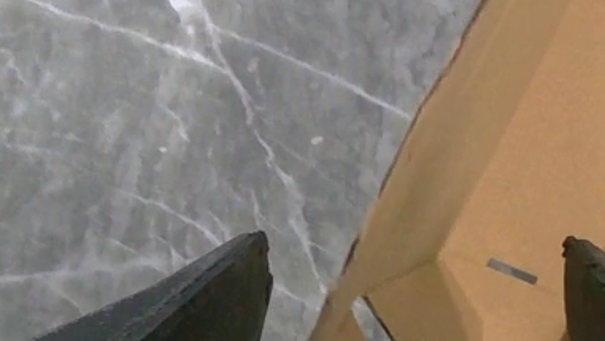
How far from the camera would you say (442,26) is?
1.191 ft

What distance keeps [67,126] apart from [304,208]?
127 millimetres

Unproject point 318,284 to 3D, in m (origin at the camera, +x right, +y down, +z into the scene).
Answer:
(0.009, 0.053, 0.324)

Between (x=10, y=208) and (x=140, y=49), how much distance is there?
0.327 ft

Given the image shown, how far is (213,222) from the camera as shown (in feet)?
1.12

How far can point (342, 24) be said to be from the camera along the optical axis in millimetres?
370

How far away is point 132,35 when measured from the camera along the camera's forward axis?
38.4cm

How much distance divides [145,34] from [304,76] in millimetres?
88

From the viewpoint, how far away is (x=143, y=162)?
358mm

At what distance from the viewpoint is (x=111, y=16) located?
39.0 cm

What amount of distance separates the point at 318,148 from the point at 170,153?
0.237ft

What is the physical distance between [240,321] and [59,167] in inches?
9.95

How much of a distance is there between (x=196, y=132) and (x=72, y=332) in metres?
0.26

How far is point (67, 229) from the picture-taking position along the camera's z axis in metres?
0.35

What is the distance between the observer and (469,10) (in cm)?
36.4

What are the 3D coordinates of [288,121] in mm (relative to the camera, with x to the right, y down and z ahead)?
(-5, -25, 355)

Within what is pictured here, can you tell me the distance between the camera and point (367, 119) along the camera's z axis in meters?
0.35

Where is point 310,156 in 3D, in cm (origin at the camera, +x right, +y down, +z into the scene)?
(0.6, -0.7, 34.7)
